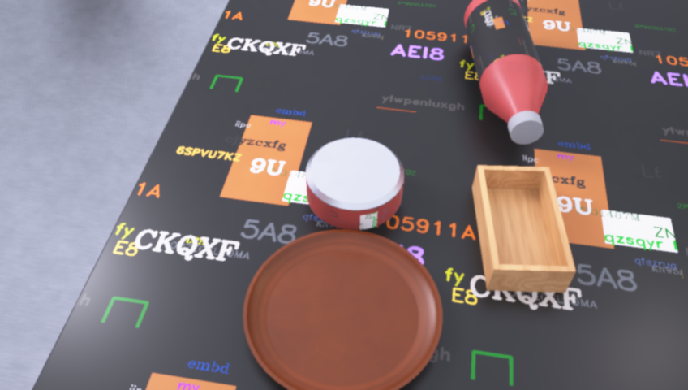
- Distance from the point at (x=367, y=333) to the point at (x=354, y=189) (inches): 4.8
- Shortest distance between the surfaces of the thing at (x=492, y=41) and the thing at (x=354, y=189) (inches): 4.3
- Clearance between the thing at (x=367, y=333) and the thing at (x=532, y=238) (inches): 1.6
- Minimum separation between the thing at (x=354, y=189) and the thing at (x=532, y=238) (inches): 2.6
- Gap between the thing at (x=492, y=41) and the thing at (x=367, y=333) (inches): 6.2
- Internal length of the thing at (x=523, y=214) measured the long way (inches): 4.0
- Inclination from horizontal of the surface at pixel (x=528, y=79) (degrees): 28
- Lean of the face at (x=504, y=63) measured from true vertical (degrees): 62
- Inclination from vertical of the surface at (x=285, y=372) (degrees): 66
